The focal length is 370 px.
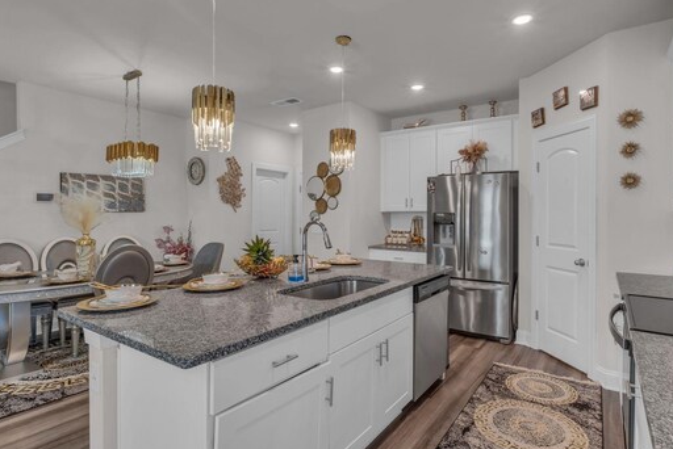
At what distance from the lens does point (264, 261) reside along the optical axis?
2272 mm

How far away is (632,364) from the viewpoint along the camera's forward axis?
4.47 ft

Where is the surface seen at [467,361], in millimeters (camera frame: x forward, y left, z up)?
(3262, -1162, -1213)

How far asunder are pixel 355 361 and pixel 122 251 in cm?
198

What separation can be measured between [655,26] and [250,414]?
351cm

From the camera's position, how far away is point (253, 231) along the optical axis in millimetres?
5774

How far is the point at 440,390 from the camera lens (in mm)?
2732

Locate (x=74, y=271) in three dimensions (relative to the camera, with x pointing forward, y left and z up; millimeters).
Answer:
(3154, 2138, -380)

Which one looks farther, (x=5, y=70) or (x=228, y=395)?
(x=5, y=70)

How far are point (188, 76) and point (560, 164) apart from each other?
3.60m

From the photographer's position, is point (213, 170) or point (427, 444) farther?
point (213, 170)

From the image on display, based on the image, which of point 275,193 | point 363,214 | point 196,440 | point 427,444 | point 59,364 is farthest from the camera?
point 275,193

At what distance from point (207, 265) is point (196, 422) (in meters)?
2.95

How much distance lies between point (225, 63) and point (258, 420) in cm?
308

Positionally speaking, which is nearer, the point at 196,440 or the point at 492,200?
the point at 196,440

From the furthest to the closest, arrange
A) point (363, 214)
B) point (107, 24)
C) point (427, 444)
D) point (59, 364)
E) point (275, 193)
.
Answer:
point (275, 193), point (363, 214), point (59, 364), point (107, 24), point (427, 444)

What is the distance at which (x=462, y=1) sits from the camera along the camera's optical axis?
7.71ft

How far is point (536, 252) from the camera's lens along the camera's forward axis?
3469mm

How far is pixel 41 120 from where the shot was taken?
4.07m

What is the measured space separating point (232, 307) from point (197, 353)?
1.77ft

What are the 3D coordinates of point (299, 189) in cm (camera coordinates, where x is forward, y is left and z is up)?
(649, 64, 61)

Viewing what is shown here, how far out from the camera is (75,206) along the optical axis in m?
2.98

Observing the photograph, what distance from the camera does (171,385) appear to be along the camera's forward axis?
4.25 feet
